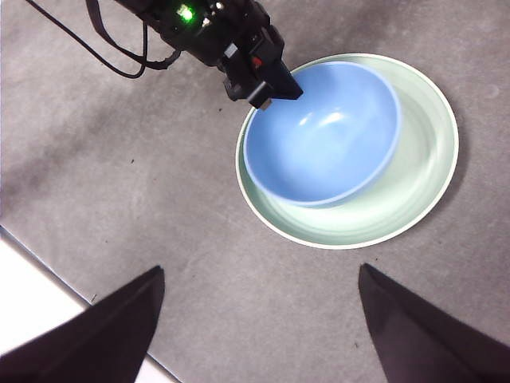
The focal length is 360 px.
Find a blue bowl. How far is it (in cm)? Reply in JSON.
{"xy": [317, 148], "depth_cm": 36.0}
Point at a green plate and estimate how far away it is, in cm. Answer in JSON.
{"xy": [417, 179], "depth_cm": 32.3}
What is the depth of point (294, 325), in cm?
31.2
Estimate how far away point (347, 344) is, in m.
0.295
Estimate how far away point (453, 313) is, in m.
0.281
